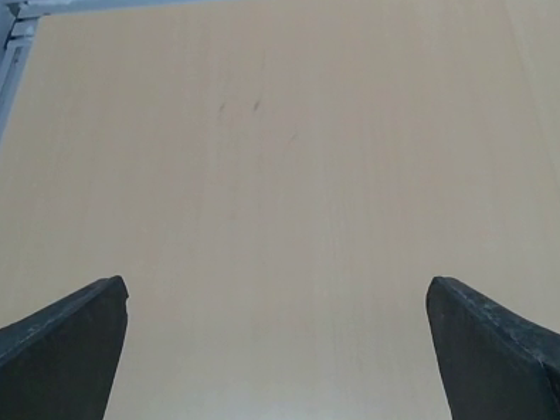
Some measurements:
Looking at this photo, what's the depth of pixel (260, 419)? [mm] 379 millimetres
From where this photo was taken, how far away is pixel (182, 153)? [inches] 19.9 inches
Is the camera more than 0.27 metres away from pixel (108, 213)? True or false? True
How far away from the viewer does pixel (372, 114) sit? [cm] 50.3 centimetres
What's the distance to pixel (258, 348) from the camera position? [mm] 405 millimetres
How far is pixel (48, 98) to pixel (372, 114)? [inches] 12.6 inches
